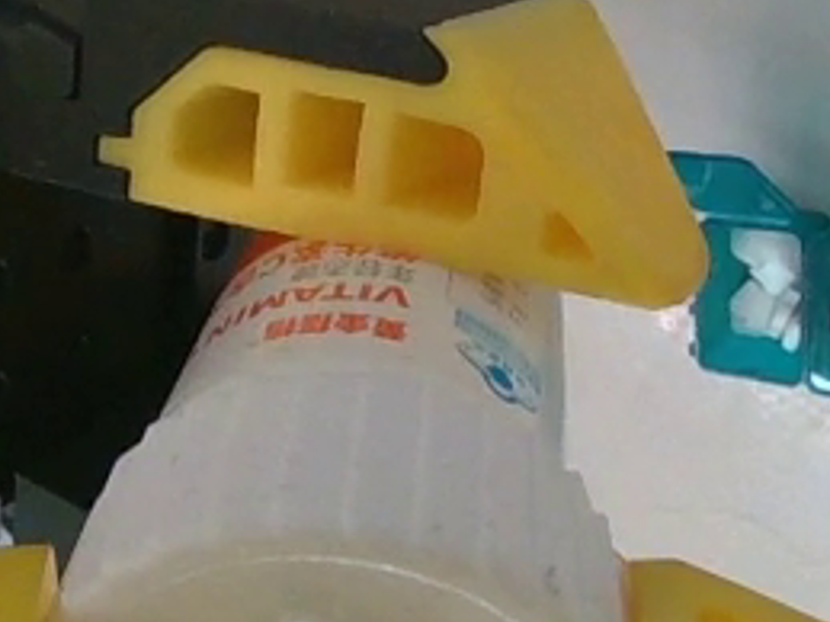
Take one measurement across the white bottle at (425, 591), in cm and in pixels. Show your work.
Actual span ≈ 3.6 cm
Opposite edges: (65, 591), (620, 591)
Span in pixels = 620 - 65 = 555 px
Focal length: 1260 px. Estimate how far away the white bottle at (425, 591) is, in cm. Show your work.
Depth = focal length · actual span / span in pixels = 1260 · 3.6 / 555 = 8.2 cm
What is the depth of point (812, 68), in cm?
29.6
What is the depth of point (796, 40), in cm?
29.7
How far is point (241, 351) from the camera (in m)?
0.107
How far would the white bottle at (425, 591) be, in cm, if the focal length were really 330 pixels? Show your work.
Depth = focal length · actual span / span in pixels = 330 · 3.6 / 555 = 2.1 cm
